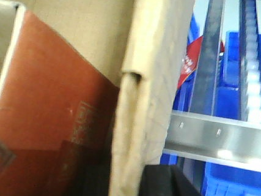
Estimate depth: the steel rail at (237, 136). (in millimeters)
469 millimeters
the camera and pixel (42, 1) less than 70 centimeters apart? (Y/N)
Y
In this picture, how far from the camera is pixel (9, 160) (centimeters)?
8.6 centimeters
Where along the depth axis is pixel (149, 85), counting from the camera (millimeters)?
84 millimeters
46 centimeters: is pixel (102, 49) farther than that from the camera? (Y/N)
N
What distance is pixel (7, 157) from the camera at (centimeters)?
8.5 centimeters
